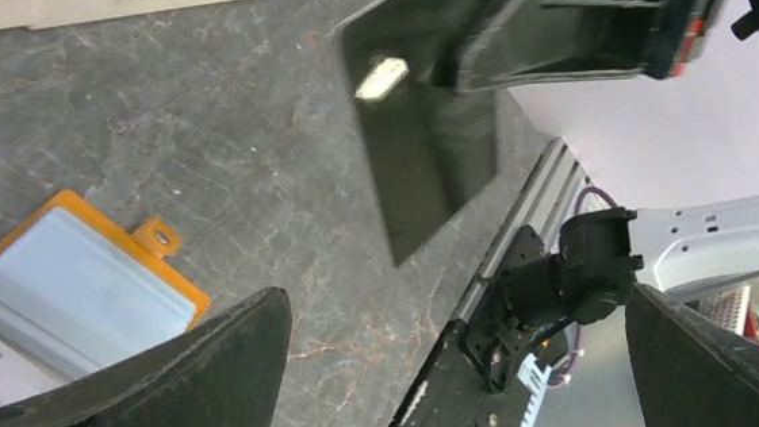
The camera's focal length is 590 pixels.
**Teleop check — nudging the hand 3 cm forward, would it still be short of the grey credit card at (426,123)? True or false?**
True.

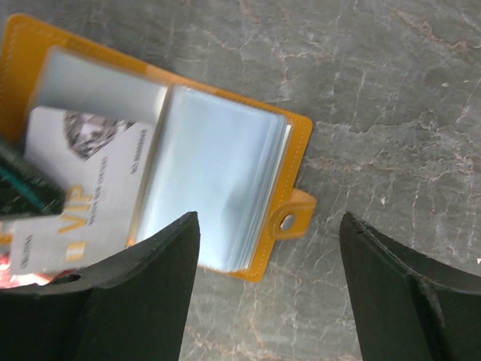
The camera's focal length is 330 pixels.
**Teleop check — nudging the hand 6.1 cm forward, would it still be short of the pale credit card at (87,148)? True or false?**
False.

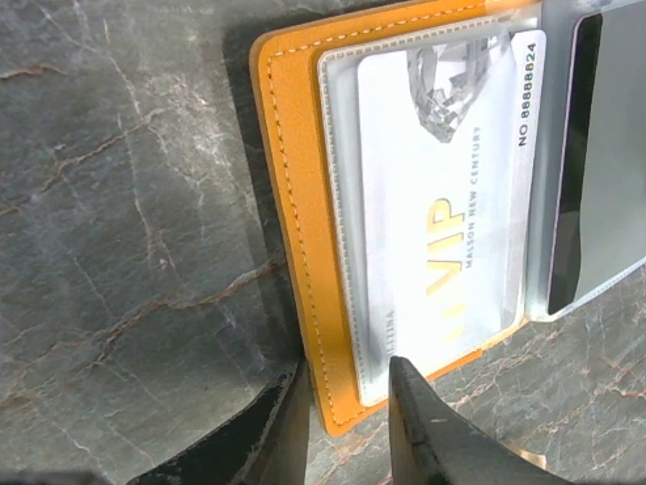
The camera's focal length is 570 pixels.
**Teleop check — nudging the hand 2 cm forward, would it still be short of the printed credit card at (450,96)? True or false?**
True.

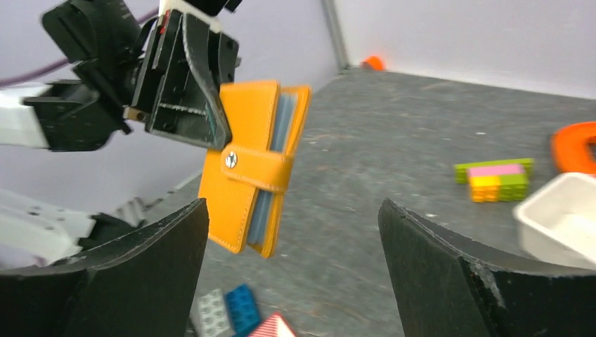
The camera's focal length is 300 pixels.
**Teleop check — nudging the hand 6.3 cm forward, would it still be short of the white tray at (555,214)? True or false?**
True.

